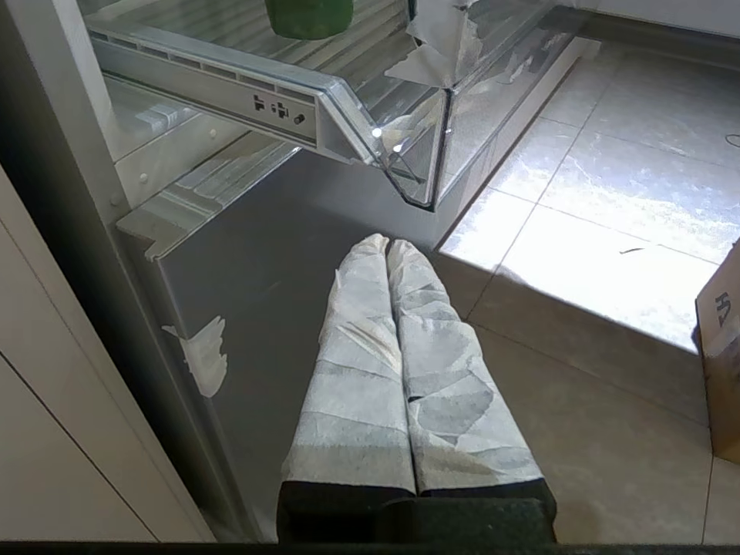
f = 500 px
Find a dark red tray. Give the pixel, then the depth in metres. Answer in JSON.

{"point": null, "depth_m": null}

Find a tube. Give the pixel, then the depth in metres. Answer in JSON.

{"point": null, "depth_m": null}

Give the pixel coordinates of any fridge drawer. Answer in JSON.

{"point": [341, 115]}

